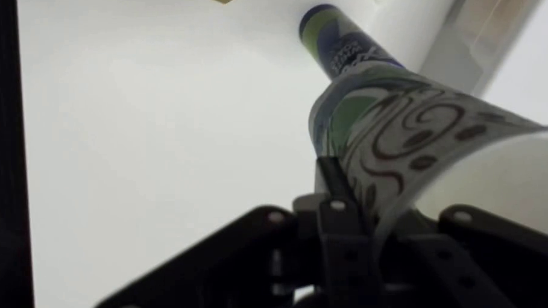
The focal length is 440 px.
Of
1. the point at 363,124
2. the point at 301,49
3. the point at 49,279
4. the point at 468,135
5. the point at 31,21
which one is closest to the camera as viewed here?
the point at 468,135

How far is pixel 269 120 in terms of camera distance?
0.508 meters

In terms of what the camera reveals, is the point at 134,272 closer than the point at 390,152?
No

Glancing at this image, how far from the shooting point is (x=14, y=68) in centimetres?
113.3

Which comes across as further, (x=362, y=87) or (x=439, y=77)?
(x=439, y=77)

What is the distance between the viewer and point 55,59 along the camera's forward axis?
41.2 centimetres

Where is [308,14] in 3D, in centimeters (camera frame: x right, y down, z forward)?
(3.4, -13.8, 43.6)

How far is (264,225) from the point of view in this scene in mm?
117

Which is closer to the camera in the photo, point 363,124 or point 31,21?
point 363,124

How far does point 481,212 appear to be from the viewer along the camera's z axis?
12.4cm

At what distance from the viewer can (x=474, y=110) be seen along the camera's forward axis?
135 mm

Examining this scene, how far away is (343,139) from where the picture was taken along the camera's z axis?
16.6 centimetres

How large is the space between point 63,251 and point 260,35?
0.372 m

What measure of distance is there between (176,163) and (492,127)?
430mm

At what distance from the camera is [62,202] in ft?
1.682

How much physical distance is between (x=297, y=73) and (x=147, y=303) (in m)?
0.412

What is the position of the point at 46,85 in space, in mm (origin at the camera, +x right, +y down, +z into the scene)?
(-224, -68, 425)

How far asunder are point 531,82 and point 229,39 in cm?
28.0

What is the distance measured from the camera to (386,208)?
0.123 metres

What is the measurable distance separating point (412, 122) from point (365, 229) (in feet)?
0.130

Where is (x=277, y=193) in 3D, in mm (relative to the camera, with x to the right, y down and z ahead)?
(3, 51, 580)

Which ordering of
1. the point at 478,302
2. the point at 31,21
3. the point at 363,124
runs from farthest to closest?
the point at 31,21 > the point at 363,124 > the point at 478,302

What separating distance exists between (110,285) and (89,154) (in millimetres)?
229
